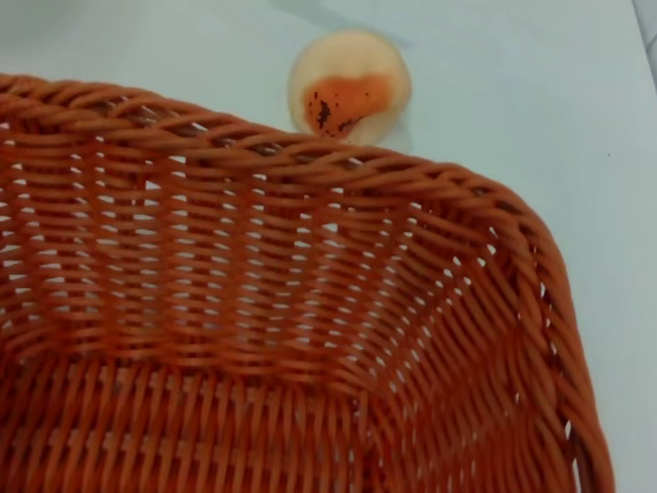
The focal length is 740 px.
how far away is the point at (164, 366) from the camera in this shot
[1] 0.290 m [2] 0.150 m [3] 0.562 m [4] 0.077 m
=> [1]
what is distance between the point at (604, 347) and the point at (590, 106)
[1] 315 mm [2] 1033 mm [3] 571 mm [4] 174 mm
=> [4]
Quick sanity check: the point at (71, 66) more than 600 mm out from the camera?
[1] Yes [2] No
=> [2]
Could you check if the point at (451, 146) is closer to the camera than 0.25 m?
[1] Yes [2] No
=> [2]
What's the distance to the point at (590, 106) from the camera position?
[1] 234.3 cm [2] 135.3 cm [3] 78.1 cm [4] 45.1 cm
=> [4]
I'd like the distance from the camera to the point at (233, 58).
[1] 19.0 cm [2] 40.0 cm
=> [2]
